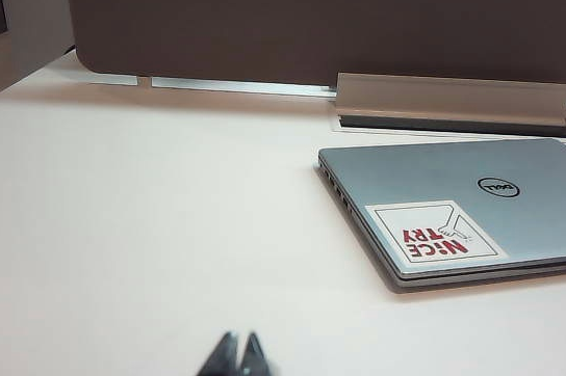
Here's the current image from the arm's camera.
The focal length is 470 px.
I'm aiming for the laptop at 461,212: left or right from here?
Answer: right
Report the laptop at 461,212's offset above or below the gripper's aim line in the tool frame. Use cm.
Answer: down: 17.7 cm
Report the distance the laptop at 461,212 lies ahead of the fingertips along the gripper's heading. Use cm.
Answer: roughly 30.2 cm
